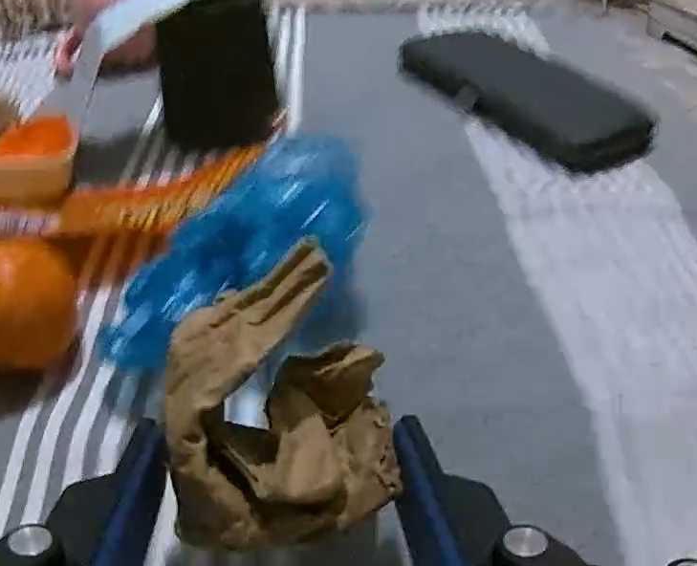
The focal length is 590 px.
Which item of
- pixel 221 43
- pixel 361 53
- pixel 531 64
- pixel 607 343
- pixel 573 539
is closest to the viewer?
pixel 573 539

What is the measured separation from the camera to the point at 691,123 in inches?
12.61

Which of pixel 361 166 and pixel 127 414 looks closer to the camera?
pixel 127 414

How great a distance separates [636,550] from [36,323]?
0.187 m

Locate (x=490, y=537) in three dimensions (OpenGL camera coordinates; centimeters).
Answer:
(2.3, -3.9, -8.4)

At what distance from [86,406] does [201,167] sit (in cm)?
14.0

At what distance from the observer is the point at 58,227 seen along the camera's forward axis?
0.205 metres

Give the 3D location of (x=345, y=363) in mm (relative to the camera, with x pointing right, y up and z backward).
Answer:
(-1, -18, -131)

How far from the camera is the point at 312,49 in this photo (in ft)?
1.266

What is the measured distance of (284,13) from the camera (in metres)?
0.443

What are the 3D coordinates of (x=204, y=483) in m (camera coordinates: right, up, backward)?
(-0.026, -0.038, -0.104)

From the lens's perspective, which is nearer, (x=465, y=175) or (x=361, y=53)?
(x=465, y=175)

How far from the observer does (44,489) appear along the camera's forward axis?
0.146 meters

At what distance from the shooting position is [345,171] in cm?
18.8

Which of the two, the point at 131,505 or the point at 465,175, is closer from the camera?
the point at 131,505

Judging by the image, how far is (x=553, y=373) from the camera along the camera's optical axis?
180 millimetres

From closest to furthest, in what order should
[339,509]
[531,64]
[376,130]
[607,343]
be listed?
1. [339,509]
2. [607,343]
3. [376,130]
4. [531,64]

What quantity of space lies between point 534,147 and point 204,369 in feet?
0.741

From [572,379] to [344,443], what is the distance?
0.091 m

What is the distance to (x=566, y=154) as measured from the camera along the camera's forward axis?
0.266 meters

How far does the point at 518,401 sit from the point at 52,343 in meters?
0.148

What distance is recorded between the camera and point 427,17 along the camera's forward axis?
0.430 metres

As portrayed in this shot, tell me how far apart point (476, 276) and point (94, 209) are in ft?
0.539
